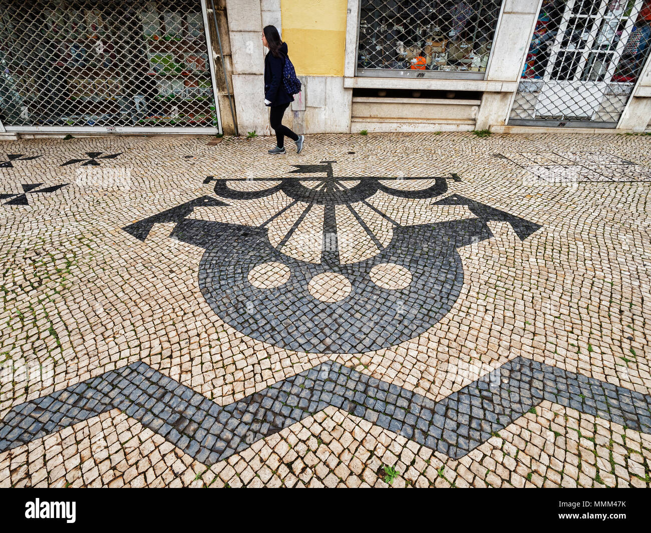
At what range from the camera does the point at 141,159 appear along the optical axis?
6109 millimetres

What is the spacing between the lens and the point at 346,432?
2043mm

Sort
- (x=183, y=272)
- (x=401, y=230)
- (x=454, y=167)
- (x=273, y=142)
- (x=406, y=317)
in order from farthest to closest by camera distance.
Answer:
(x=273, y=142)
(x=454, y=167)
(x=401, y=230)
(x=183, y=272)
(x=406, y=317)

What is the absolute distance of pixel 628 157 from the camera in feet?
20.6

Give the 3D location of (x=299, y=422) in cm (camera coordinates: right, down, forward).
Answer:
(-16, 95, 210)

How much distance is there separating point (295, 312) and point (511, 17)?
24.6 feet

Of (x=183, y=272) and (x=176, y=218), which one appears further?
(x=176, y=218)

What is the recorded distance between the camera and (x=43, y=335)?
8.68 feet

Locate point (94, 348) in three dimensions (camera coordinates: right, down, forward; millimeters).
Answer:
(-1710, 604, 2545)

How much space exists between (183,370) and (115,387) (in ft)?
1.39

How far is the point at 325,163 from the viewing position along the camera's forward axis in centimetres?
595

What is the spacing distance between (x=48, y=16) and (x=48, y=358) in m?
7.55

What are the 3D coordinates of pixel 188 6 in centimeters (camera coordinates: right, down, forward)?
(-257, -486, 643)

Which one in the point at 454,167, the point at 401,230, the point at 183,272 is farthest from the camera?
the point at 454,167

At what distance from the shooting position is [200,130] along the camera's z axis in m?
7.43

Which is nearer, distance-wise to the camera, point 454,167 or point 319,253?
point 319,253

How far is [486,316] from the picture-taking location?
2.82 meters

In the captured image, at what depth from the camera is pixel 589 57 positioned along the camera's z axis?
23.8 ft

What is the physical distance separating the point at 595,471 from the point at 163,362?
271cm

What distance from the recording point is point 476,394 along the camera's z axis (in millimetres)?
2240

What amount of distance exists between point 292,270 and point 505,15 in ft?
23.0
